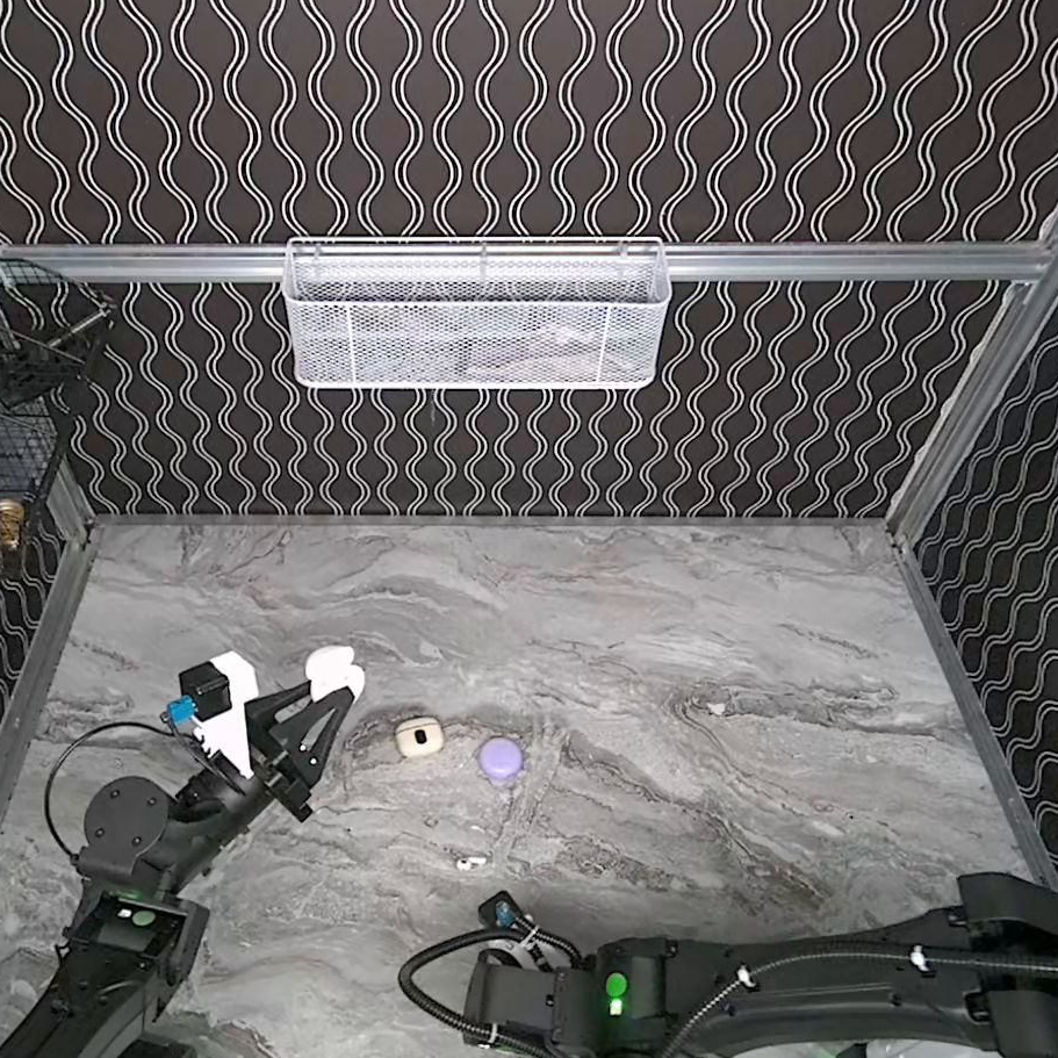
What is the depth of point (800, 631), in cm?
111.6
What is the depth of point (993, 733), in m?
1.071
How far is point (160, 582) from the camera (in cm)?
116.2
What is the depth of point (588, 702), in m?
1.047
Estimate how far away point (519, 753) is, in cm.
98.7
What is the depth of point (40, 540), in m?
1.185
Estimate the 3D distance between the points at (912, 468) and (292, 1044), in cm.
105.8
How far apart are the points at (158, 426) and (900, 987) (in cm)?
102.9
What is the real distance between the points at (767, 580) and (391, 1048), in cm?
75.6
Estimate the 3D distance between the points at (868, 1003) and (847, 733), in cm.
60.3
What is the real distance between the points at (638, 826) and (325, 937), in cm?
35.2
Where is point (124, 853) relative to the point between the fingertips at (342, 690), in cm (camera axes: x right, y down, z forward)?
-12.5, 9.4, -15.2
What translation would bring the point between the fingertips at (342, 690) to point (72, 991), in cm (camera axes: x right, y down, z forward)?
-15.5, 18.1, -16.1
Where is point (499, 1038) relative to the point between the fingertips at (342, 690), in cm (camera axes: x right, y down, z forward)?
12.4, 23.2, -11.9
